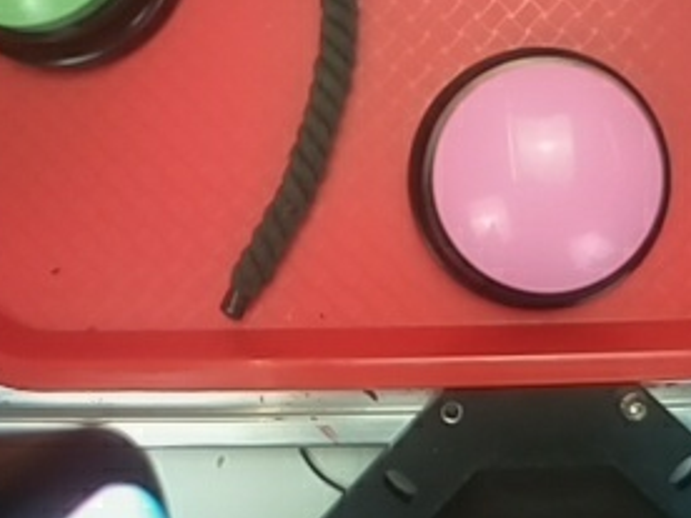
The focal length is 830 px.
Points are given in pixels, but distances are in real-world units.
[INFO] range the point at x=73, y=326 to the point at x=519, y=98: 7 inches.
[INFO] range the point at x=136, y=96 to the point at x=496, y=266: 6 inches.
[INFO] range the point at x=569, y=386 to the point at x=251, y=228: 5 inches.
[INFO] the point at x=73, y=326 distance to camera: 12 inches.
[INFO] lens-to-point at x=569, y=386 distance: 11 inches.
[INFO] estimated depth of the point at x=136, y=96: 12 inches.
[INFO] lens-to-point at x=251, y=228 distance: 12 inches.
